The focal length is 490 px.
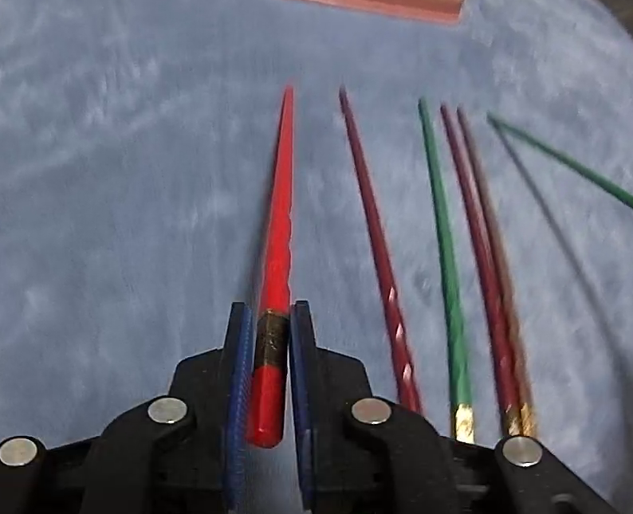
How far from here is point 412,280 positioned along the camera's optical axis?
237 millimetres

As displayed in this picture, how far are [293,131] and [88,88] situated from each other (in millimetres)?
127

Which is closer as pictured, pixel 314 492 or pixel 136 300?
pixel 314 492

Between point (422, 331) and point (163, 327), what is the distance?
0.116 meters

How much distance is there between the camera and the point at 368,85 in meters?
0.311

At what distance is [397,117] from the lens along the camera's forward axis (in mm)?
299

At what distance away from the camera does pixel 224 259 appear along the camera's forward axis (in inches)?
8.68

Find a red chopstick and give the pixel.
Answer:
[278, 229]

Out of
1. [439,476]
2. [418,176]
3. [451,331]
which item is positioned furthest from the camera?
[418,176]

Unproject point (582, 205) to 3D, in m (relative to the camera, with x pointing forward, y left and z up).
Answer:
(0.297, -0.181, 0.029)

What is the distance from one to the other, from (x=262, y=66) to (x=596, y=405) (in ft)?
0.934

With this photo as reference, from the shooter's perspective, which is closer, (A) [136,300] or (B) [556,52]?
(A) [136,300]

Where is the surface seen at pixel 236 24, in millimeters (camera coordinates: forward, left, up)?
(320, 56, 166)

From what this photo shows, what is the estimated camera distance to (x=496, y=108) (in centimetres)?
33.0

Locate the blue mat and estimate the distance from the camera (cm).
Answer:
(28, 190), 21.4 cm

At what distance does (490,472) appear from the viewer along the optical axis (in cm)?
7.3

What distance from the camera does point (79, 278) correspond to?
19.8 cm

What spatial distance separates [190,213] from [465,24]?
1.047 feet

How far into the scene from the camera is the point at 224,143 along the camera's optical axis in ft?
0.842
